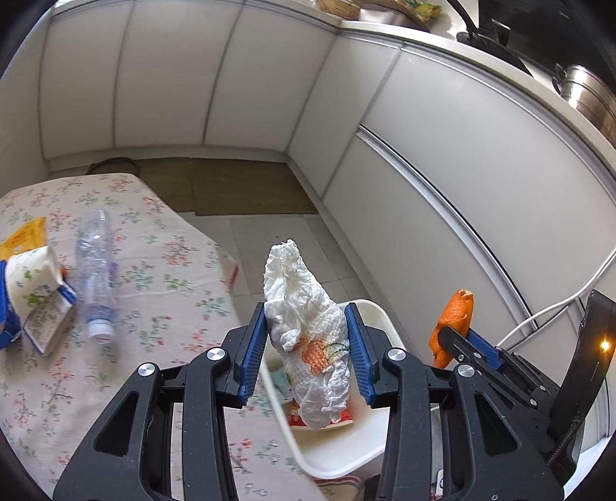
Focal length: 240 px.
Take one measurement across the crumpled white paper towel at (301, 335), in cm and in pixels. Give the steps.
Physical size ~ 3.6 cm
Endpoints: (273, 346), (345, 319)
Size in pixels = sqrt((345 - 273)**2 + (346 - 319)**2) = 77 px
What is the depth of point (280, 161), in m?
1.109
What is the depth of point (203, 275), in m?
0.300
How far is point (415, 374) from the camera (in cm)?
6.5
